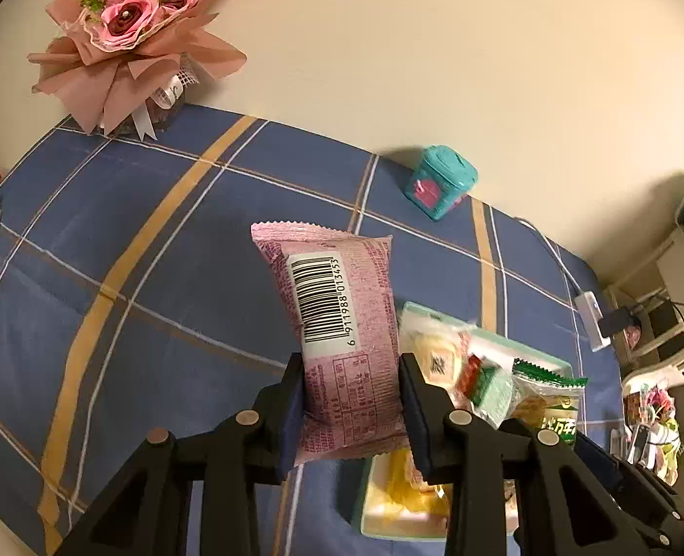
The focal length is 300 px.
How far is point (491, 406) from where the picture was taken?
25.7 centimetres

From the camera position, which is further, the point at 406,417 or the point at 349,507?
the point at 349,507

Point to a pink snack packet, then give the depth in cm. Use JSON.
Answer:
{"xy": [339, 330], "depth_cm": 10.6}

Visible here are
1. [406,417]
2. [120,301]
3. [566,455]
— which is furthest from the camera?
[120,301]

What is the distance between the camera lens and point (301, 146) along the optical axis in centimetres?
44.6

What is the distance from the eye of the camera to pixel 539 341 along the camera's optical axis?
37.7 cm

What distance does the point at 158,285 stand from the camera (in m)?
0.27

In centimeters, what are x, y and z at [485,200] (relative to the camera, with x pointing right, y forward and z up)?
(27.5, 52.1, 15.1)

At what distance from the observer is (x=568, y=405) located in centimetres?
11.7

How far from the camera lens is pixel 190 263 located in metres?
0.29

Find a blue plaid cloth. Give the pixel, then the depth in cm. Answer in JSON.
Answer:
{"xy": [165, 262], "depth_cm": 28.3}

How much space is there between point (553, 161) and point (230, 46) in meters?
0.55

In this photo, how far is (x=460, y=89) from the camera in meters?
0.37

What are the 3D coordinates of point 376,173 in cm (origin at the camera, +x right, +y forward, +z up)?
(5.4, 46.0, 16.8)

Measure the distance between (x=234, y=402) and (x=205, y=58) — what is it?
40.2 cm

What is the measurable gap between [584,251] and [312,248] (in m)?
0.73

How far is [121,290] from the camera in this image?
251 mm

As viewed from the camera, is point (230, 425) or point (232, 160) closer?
point (230, 425)

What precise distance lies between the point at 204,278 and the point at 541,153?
552 mm
